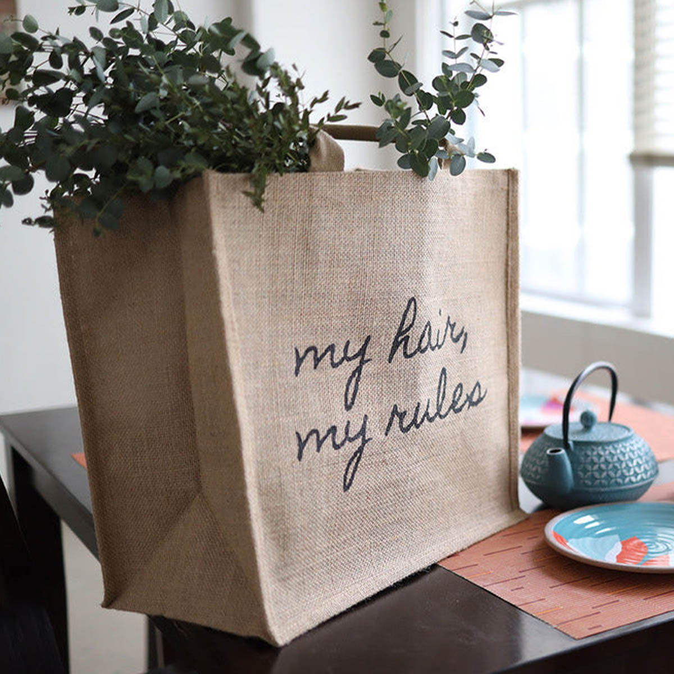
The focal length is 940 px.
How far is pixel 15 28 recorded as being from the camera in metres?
2.95

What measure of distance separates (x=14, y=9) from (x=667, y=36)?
6.67 ft

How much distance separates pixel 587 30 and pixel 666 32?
37 cm

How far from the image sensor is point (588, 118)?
301 centimetres

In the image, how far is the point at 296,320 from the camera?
2.50ft

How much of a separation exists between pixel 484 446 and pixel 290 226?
34cm

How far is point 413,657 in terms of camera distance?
684mm

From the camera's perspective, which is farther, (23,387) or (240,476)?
(23,387)

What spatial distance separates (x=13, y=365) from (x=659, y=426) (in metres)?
2.40

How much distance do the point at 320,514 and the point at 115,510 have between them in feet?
0.60

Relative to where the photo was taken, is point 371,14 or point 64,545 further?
point 371,14

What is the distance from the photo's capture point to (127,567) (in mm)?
812

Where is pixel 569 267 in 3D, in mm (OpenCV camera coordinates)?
(797, -239, 3227)

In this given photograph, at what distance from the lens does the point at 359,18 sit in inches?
142

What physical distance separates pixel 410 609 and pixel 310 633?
0.09 metres

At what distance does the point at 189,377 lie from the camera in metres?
0.77

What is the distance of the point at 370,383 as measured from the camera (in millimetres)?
820

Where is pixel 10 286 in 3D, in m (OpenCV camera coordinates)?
(-1.08, -0.17, 3.13)

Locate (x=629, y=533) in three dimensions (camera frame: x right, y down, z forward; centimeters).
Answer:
(27, 18, 89)

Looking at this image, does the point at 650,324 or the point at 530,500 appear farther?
the point at 650,324

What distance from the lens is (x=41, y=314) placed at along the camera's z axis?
318cm

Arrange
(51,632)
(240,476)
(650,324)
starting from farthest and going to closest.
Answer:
(650,324) > (51,632) > (240,476)

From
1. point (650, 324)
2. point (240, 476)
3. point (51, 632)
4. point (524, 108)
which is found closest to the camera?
point (240, 476)
